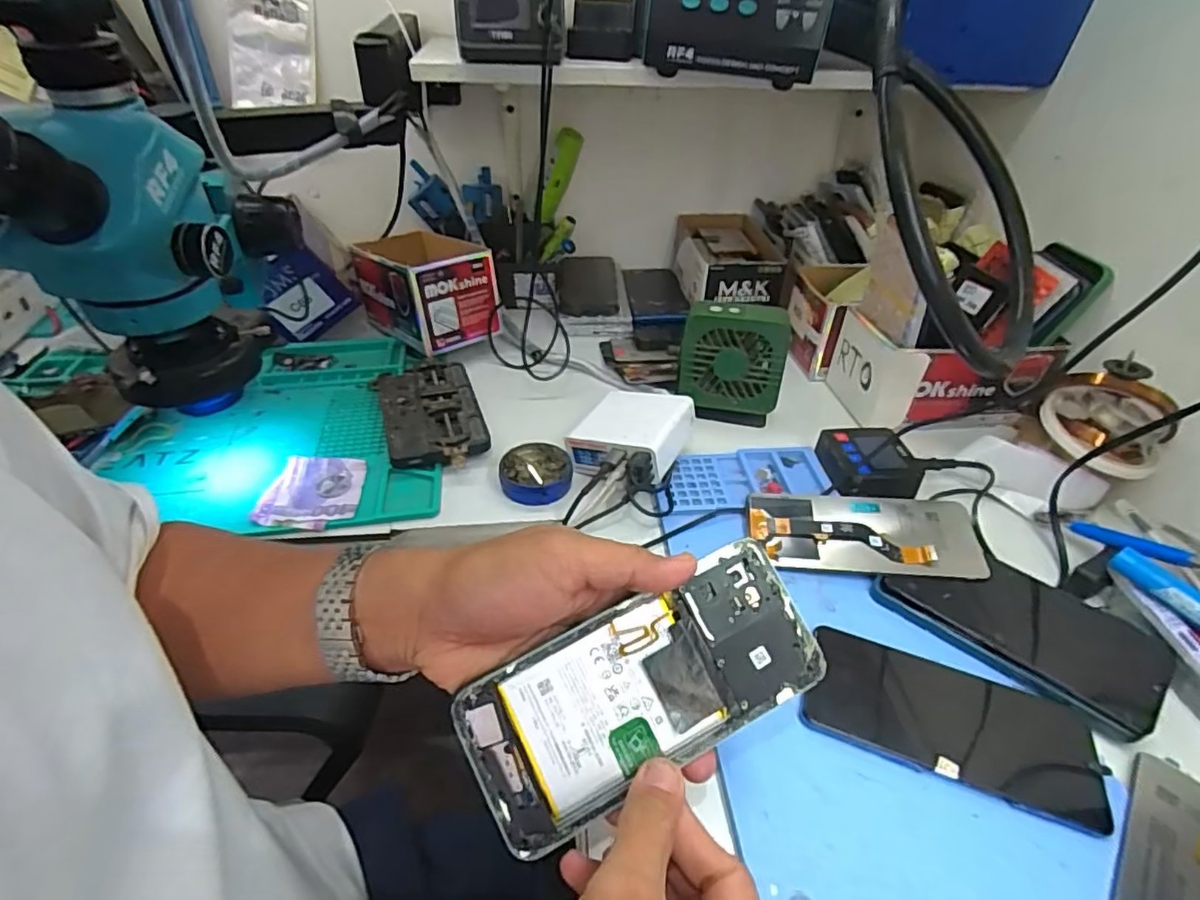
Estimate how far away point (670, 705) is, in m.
0.27
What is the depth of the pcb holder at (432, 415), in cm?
56.8
